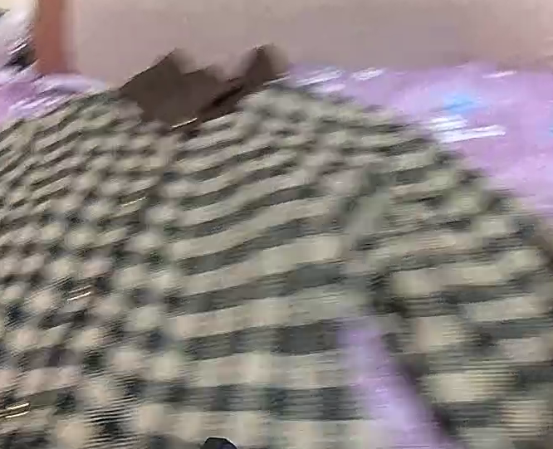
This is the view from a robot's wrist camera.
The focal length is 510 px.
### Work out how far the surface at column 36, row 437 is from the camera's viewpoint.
15.3 cm

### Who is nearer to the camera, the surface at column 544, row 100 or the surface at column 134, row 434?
The surface at column 134, row 434

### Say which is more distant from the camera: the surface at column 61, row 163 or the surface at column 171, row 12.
The surface at column 171, row 12

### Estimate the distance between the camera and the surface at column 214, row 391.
16.3 cm

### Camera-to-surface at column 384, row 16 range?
49.3 cm

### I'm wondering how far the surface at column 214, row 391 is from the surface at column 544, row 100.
31.9 cm

